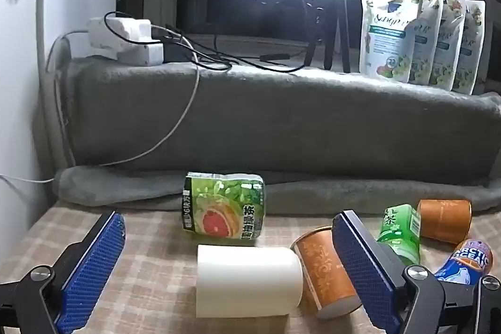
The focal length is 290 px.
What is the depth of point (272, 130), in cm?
41.9
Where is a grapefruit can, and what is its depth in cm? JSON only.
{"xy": [225, 209], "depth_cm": 32.7}
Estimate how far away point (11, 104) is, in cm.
34.2
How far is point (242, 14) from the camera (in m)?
1.130
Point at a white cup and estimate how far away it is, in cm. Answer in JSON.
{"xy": [248, 280], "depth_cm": 22.9}
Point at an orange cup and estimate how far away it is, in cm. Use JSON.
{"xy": [325, 275], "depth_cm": 24.6}
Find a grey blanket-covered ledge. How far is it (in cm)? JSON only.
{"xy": [281, 113], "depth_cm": 41.0}
